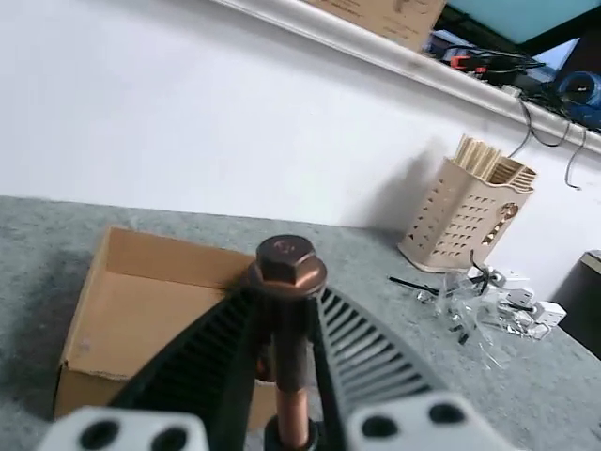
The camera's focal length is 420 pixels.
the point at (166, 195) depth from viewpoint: 547 mm
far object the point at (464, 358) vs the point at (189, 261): the point at (464, 358)
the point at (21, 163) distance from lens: 451 mm
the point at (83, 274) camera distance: 393 mm
